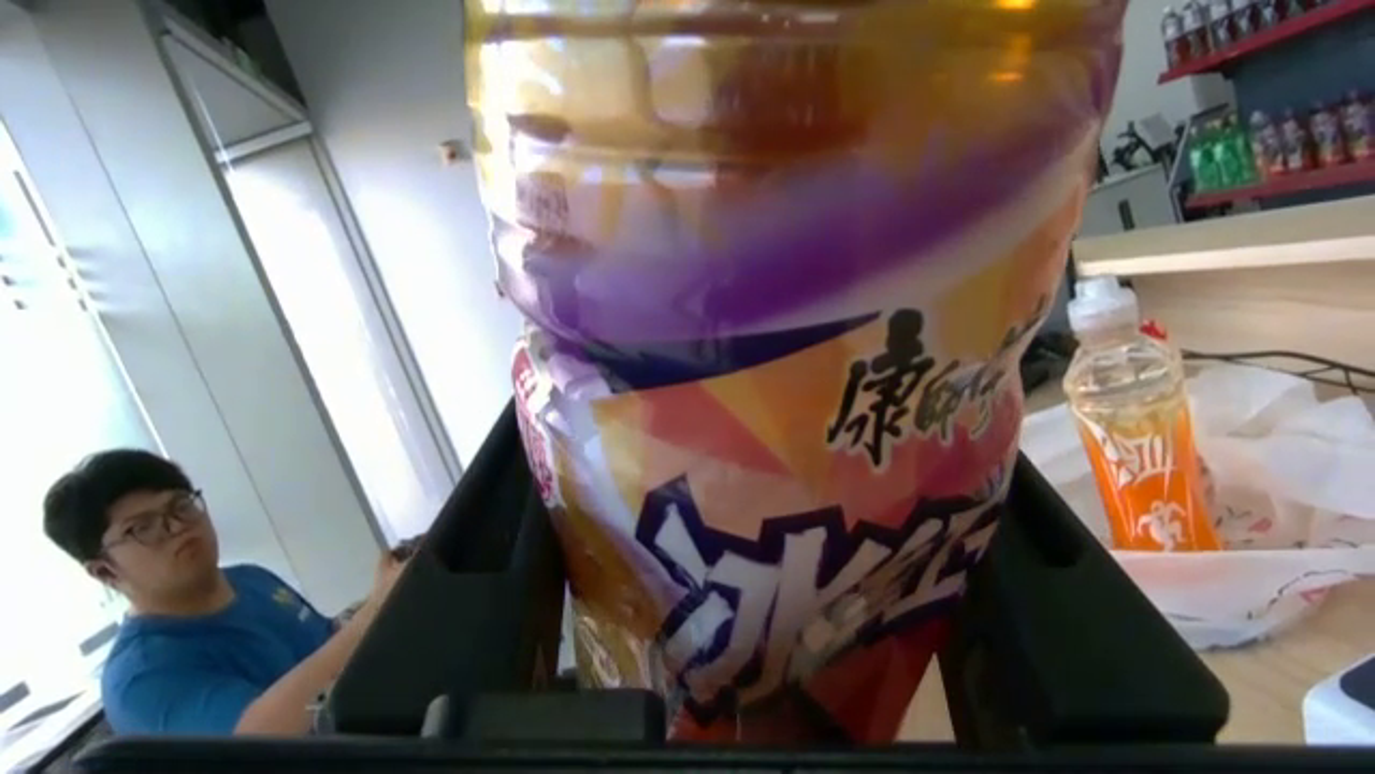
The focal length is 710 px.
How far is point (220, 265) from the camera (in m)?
2.10
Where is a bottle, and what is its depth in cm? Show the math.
Location: (1124, 379)
Endpoints: (1102, 278), (1159, 549)
Span in pixels = √((1159 - 1102)² + (549 - 278)²) = 277 px
Actual span ≈ 18.9 cm
Depth = focal length × actual span / span in pixels = 710 × 18.9 / 277 = 48.4 cm
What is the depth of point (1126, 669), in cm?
6.9
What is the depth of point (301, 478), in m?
2.27
